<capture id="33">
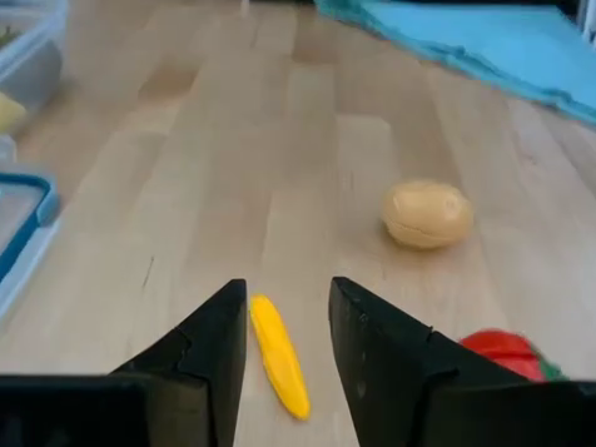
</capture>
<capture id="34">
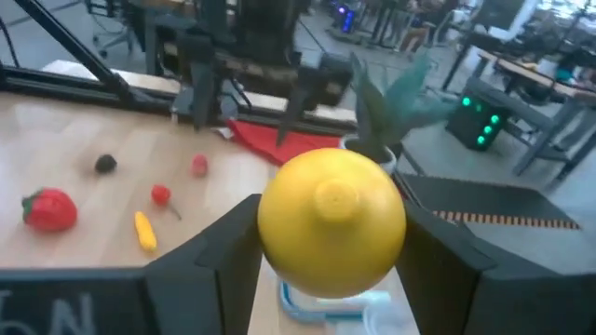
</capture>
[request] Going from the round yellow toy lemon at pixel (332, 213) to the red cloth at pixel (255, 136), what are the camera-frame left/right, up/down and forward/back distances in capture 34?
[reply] 8.8 cm to the left; 7.0 cm up; 50.5 cm forward.
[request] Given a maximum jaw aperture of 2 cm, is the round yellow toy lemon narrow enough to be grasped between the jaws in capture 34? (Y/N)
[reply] N.
